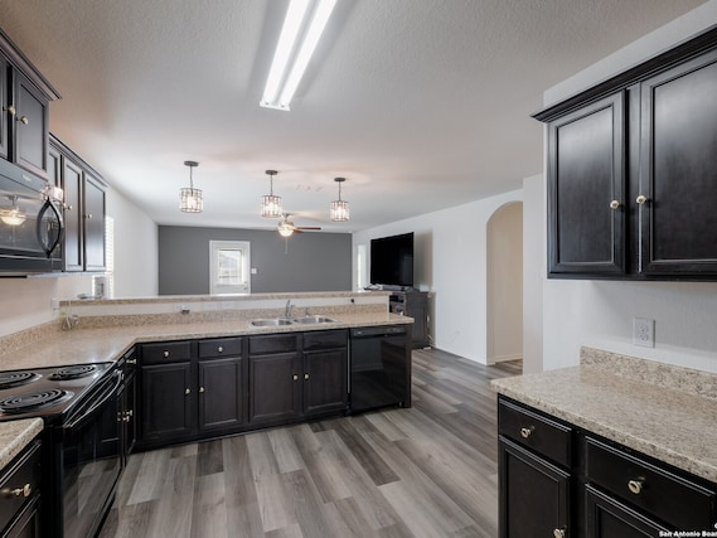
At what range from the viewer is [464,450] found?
281cm

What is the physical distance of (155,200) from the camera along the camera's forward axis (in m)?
5.44

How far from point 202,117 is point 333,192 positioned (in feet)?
8.32

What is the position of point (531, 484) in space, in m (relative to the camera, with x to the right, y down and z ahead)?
(0.72, 0.89, 1.47)

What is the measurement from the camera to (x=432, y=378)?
4.65 m

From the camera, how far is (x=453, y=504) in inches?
85.1

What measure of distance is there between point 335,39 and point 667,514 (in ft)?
6.98

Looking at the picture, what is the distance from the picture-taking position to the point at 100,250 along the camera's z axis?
3.19m

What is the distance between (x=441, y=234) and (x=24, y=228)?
218 inches

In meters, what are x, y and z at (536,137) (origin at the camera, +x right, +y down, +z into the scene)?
(1.41, -1.04, 2.82)

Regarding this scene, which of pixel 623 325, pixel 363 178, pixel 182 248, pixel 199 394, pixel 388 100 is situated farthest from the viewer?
pixel 182 248

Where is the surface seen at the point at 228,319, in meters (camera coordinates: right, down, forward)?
(-1.27, 0.49, 3.53)

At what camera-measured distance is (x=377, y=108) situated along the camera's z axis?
2.33 m

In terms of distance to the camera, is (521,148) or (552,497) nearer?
(552,497)

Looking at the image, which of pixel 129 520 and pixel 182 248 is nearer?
pixel 129 520

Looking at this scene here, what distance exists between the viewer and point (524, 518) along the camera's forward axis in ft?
4.91

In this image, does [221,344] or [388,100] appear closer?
[388,100]

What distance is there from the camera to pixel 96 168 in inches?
144

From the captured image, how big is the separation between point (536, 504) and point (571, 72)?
2.12 m

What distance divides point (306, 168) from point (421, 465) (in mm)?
2893

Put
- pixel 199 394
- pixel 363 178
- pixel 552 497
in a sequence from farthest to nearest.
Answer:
pixel 363 178, pixel 199 394, pixel 552 497

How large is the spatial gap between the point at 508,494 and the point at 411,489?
91 cm

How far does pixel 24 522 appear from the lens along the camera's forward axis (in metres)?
1.22
